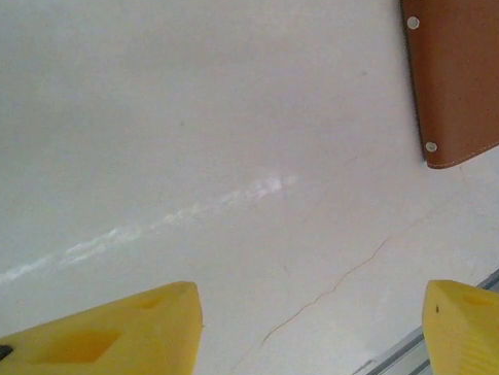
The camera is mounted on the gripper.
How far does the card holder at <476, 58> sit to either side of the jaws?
93 millimeters to the right, more or less.
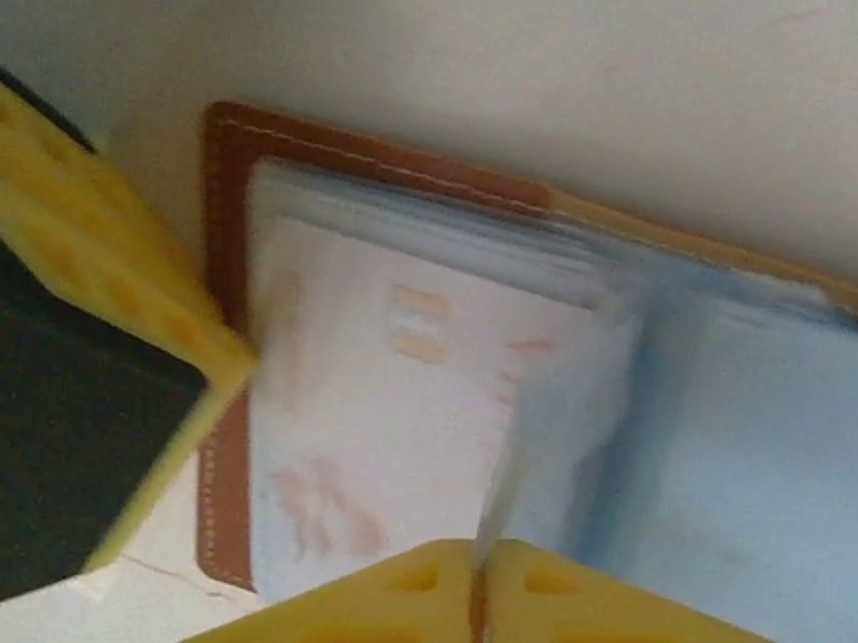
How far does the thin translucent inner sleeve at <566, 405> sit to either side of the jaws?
13 millimeters to the right, more or less.
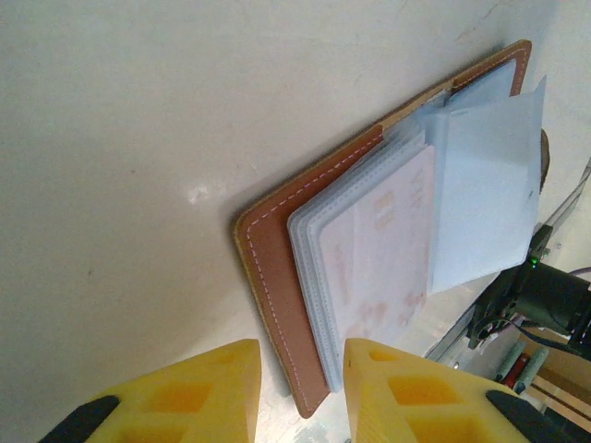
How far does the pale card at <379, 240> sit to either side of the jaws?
25 millimeters to the right, more or less.
